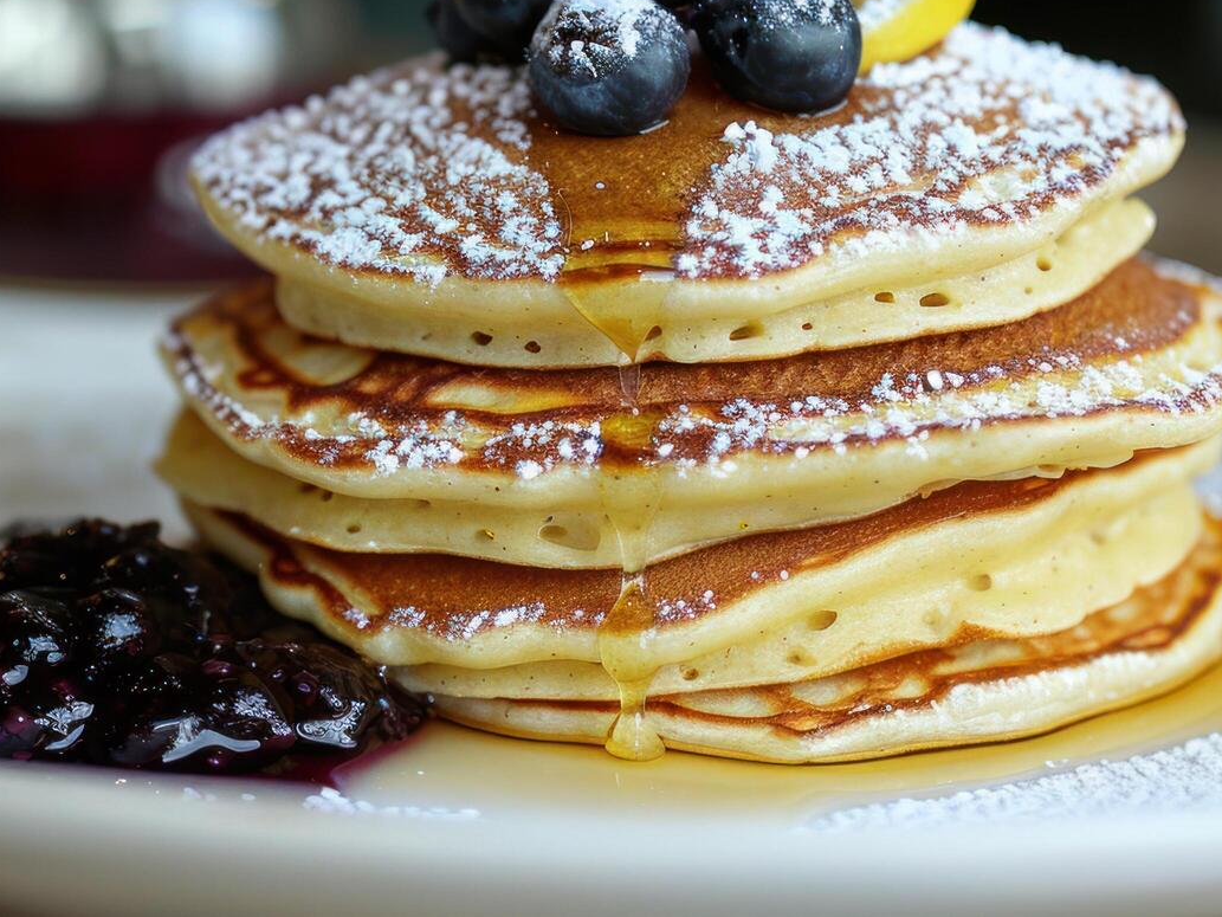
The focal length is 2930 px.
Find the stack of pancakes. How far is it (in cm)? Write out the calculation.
Pixel: (723, 406)
Edges: (176, 373), (1220, 431)
Span in pixels = √((1220 - 176)² + (431 - 373)²) = 1046 px
Actual span ≈ 9.8 cm
Distance from the camera = focal length · actual span / span in pixels = 2930 · 9.8 / 1046 = 27.5 cm
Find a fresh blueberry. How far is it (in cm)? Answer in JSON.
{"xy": [778, 33], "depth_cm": 27.5}
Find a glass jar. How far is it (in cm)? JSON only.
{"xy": [96, 47], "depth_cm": 50.0}
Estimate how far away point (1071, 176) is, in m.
0.28
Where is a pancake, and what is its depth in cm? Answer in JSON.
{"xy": [726, 417], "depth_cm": 26.7}
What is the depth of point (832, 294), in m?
0.27
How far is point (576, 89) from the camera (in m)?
0.28
